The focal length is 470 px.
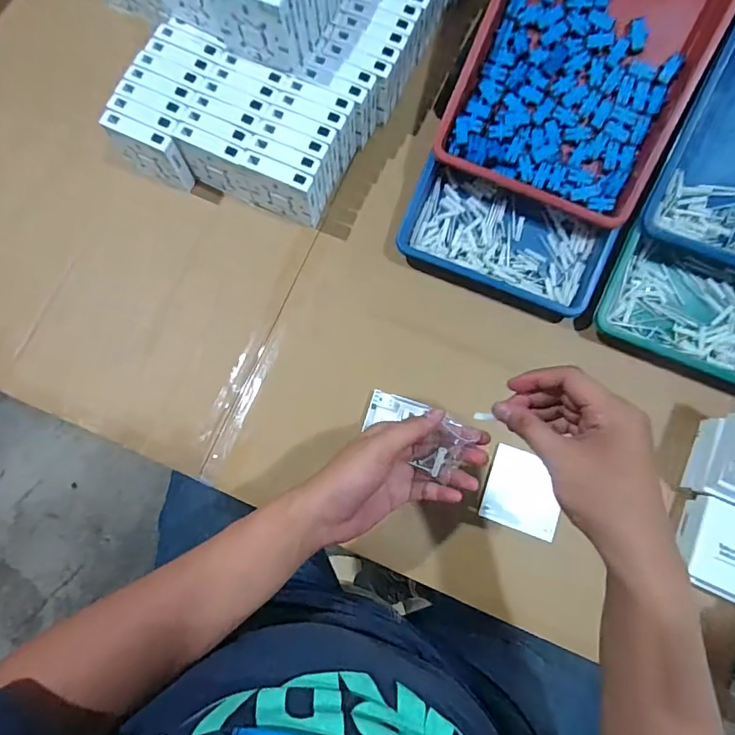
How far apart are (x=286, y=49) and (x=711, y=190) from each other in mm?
502

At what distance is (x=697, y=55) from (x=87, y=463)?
1487 mm

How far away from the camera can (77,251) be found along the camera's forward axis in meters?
0.60

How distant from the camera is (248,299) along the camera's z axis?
586 mm

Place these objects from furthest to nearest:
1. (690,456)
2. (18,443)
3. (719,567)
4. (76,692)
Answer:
(18,443) → (690,456) → (719,567) → (76,692)

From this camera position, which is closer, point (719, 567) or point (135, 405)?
point (719, 567)

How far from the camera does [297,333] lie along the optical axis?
1.927ft

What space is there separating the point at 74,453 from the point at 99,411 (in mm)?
866

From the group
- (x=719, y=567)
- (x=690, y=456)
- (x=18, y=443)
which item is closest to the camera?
(x=719, y=567)

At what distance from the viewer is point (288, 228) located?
0.60m

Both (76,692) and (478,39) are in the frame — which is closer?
(76,692)

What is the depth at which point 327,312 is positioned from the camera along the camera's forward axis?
1.952ft

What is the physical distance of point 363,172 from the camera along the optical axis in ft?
2.01

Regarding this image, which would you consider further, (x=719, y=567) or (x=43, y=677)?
(x=719, y=567)

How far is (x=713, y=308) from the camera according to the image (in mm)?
554

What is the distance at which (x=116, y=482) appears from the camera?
4.095 ft

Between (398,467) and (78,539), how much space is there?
3.959ft

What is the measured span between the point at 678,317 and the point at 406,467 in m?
0.39

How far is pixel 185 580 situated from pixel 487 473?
1.092 ft

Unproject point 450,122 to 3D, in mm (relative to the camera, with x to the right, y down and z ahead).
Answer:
(95, -283, 539)

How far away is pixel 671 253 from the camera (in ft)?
1.80

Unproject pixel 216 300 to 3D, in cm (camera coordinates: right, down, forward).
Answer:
(-19.1, -8.4, 59.0)

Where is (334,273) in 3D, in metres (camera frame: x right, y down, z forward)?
(-0.042, -0.119, 0.594)
